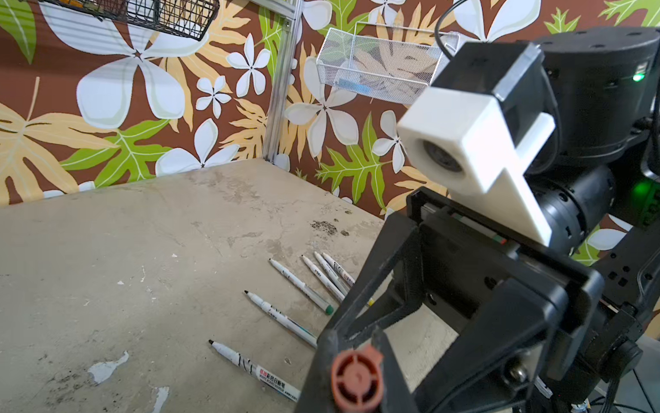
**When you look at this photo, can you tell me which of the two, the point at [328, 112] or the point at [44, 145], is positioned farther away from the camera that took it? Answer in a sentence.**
The farther one is the point at [328, 112].

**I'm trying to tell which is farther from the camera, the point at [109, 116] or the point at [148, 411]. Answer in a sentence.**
I'd go with the point at [109, 116].

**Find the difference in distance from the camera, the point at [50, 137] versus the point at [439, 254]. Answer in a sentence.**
Depth difference is 32.9 centimetres.

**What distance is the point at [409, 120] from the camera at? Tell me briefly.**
Roughly 11.1 centimetres from the viewpoint.

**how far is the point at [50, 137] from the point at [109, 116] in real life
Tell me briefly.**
Somewhere around 8.5 centimetres.

